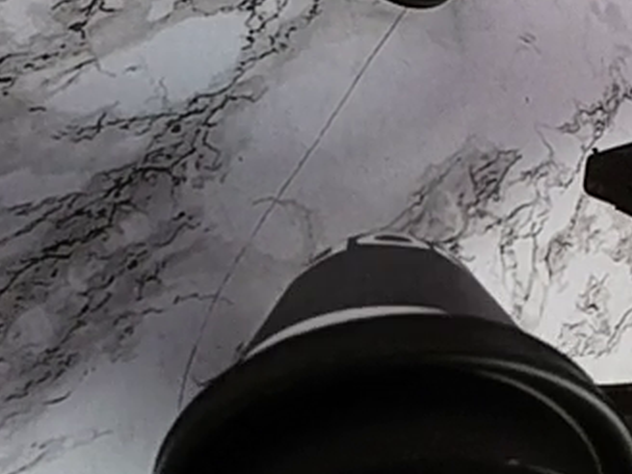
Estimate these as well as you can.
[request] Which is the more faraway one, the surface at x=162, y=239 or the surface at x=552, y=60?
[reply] surface at x=552, y=60
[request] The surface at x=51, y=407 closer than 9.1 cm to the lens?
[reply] no
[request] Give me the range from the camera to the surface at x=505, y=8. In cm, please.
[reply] 30.5
